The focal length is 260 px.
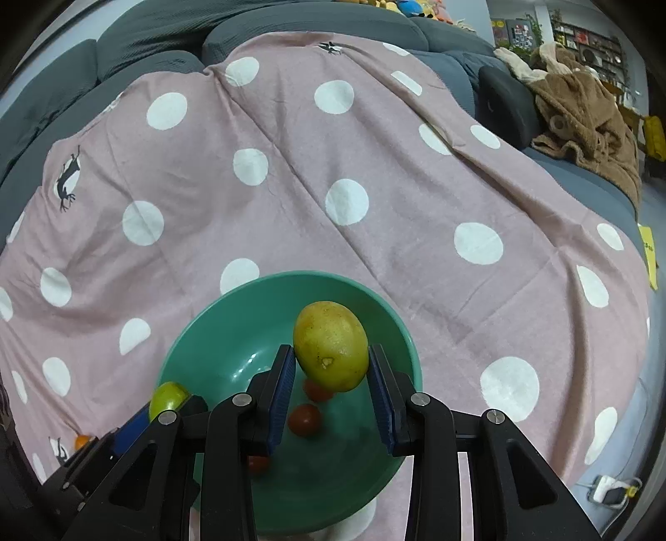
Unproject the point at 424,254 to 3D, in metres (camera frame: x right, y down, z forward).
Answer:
(0.117, -0.039, 0.309)

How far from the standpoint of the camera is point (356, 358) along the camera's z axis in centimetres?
10.5

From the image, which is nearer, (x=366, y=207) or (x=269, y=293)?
(x=269, y=293)

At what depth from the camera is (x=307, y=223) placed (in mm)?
376

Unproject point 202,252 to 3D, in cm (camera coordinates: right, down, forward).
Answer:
(-20.1, -5.1, 36.3)

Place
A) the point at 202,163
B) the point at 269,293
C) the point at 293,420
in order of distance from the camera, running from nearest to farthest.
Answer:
the point at 293,420
the point at 269,293
the point at 202,163

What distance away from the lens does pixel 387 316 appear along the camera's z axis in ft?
0.57

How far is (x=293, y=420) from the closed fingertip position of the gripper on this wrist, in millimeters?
97

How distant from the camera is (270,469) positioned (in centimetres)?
17.4

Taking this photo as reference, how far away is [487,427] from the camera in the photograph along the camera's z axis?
60 mm

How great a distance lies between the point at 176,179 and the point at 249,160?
122mm

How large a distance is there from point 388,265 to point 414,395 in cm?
25.8

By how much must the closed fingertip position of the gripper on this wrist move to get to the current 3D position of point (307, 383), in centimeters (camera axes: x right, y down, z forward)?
(-2.1, 4.7, 7.7)

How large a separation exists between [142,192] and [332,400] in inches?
14.39

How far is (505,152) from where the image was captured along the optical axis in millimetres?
363

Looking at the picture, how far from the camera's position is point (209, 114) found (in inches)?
12.00

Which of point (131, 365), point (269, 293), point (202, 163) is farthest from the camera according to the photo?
point (202, 163)

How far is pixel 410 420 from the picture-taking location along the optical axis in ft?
0.24

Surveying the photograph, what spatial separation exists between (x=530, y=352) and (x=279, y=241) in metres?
0.36

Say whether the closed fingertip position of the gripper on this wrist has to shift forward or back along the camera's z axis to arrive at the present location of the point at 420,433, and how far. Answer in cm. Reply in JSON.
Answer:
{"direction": "back", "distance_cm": 6.4}

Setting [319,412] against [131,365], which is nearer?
[319,412]

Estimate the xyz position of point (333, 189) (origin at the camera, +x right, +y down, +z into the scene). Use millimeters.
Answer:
(3, -142, 360)

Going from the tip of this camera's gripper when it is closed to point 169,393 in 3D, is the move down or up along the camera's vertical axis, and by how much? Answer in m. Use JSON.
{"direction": "down", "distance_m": 0.031}

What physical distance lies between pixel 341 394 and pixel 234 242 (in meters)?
0.28

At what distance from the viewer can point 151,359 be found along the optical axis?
271 millimetres

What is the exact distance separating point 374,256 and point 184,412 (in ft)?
0.93

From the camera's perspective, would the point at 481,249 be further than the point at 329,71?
No
